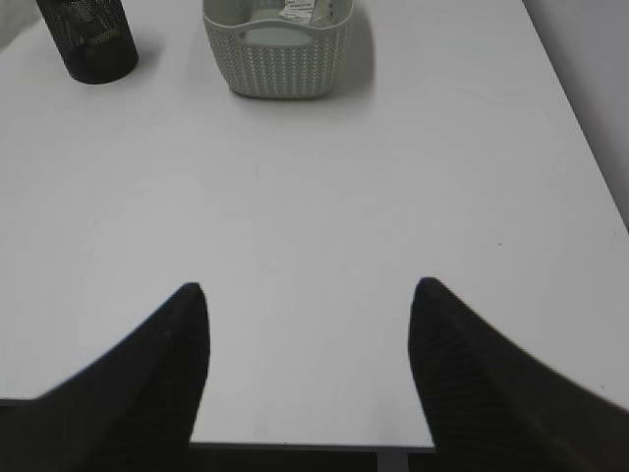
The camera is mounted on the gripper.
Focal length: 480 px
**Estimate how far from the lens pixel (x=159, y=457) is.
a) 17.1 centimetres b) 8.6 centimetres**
b)

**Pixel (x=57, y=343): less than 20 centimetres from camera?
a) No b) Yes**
a)

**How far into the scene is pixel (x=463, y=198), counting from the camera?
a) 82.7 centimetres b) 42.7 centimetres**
b)

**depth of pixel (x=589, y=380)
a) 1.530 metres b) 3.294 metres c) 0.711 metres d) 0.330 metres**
d)

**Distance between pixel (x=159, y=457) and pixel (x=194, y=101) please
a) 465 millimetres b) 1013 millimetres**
a)

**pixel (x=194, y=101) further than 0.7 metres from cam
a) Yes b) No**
b)

